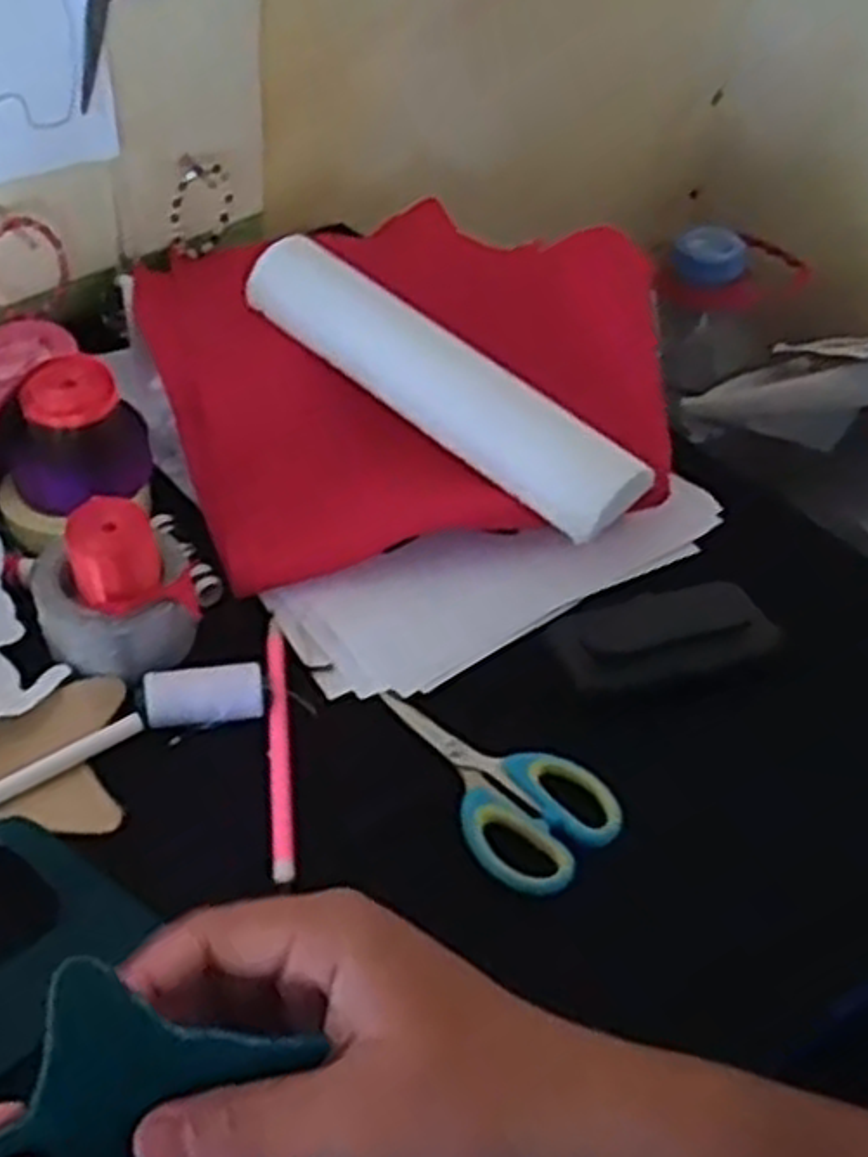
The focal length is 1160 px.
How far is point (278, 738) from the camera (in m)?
0.51
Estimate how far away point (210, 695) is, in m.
0.51
